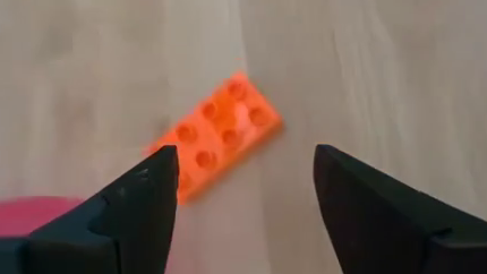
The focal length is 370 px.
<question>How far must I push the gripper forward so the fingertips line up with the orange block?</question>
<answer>Approximately 6 centimetres.</answer>
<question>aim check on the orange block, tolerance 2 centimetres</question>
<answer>Yes.</answer>
